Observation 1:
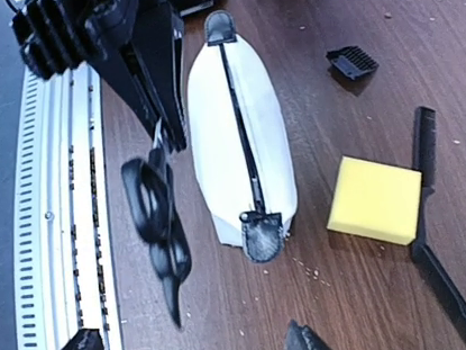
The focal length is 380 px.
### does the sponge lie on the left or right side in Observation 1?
Right.

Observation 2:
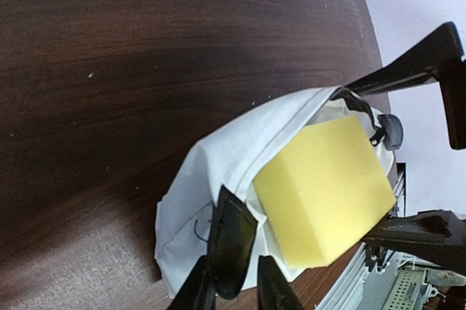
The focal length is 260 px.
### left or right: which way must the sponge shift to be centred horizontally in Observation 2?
Left.

